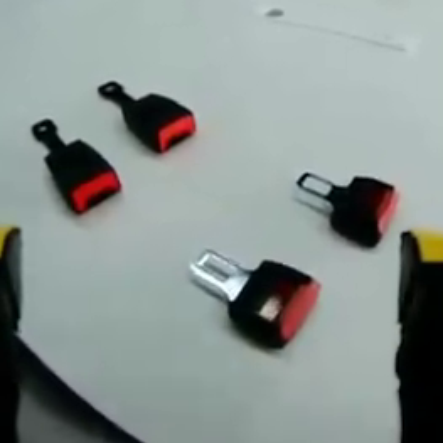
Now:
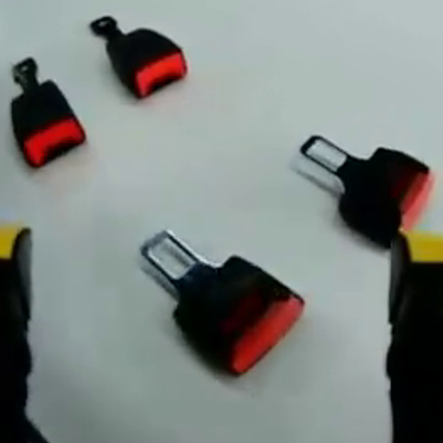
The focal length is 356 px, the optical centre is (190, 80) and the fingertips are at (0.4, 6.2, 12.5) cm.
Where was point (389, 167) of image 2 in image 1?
[364, 190]
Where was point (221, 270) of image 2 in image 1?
[257, 272]
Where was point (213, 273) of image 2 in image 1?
[251, 275]
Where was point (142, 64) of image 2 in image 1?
[162, 125]
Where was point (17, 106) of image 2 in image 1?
[51, 164]
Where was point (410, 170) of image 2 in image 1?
[380, 191]
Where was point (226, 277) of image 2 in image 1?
[262, 276]
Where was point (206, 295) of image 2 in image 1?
[251, 288]
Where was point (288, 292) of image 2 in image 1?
[310, 280]
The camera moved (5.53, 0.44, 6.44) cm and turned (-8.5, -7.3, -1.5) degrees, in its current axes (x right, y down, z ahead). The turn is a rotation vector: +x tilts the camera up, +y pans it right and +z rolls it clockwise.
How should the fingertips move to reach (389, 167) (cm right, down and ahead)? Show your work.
In image 1: (364, 190)
Lens distortion: too large to triangulate
Depth ~ 17.8 cm
Right of the camera ~ 11.5 cm
Down from the camera ~ 5.0 cm
From the fingertips = (right, down, depth) - fingertips = (11.5, 5.0, 17.8) - (0.4, 6.2, 12.5) = (11.1, -1.2, 5.3) cm
If I closed now, would that point be between the fingertips? no
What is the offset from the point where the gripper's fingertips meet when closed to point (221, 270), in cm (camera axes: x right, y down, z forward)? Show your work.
In image 1: (257, 272)
Lens distortion: too large to triangulate
Depth ~ 15.5 cm
Right of the camera ~ 1.5 cm
Down from the camera ~ 9.2 cm
From the fingertips = (right, down, depth) - fingertips = (1.5, 9.2, 15.5) - (0.4, 6.2, 12.5) = (1.1, 3.0, 3.0) cm
If I closed now, would that point be between the fingertips? no
